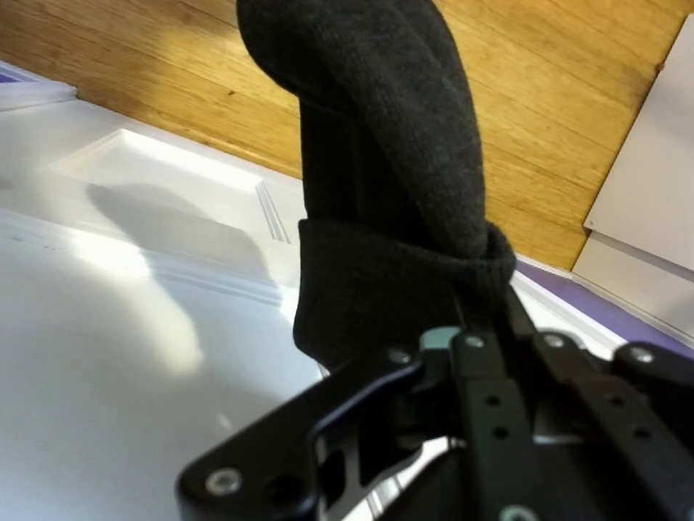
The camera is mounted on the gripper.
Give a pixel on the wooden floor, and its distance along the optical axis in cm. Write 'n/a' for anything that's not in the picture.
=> (543,94), 150.9 centimetres
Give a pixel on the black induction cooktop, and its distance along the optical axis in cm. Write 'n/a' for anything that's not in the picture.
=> n/a
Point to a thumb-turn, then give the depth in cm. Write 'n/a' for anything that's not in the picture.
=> n/a
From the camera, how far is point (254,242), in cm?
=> 66.4 centimetres
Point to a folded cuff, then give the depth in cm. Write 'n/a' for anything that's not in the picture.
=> (377,289), 18.8 centimetres
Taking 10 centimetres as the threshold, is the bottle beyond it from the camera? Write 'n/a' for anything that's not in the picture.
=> n/a
